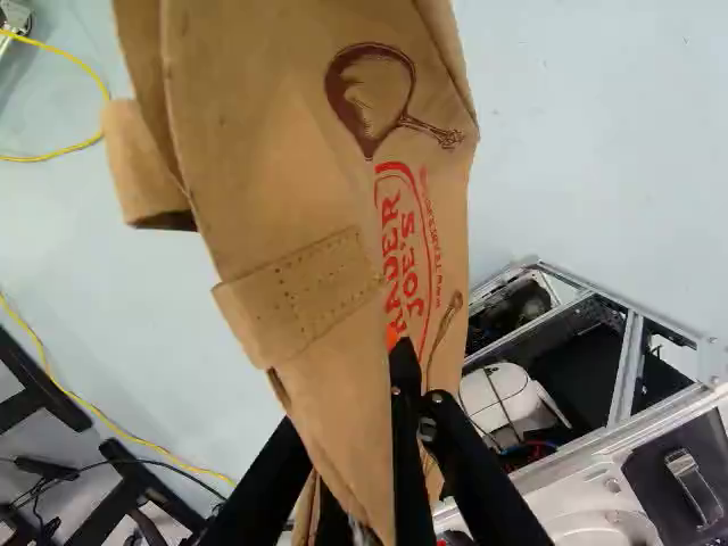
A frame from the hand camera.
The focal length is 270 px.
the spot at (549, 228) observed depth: 74 cm
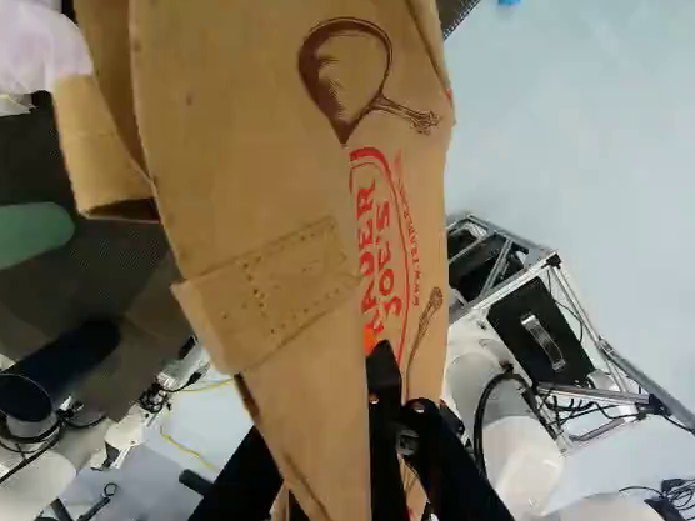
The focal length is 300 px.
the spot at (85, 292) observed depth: 52 cm
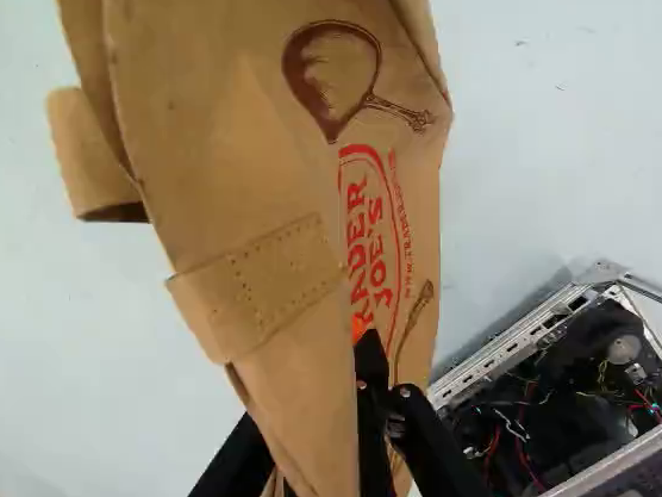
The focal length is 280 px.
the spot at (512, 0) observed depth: 42 cm
